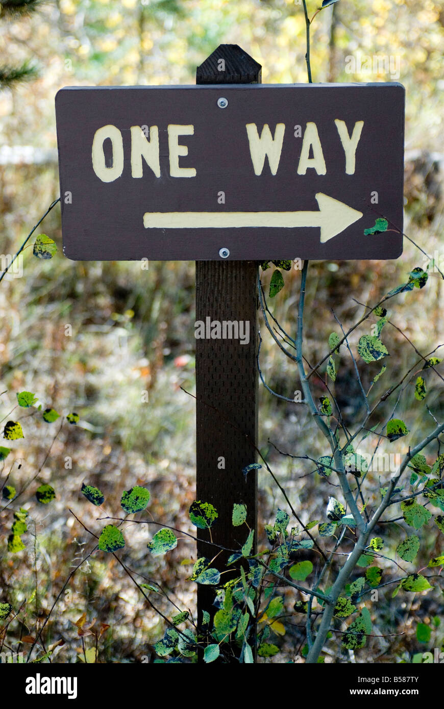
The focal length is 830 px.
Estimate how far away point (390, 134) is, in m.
1.171
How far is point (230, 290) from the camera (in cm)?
123.2
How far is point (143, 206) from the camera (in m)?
1.181
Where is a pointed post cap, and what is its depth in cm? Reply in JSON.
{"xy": [229, 67], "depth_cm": 119.0}
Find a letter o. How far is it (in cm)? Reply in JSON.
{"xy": [101, 154], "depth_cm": 117.6}
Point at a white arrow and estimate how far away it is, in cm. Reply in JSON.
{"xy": [273, 220], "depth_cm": 118.3}
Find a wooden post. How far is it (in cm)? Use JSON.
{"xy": [225, 368], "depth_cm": 124.6}
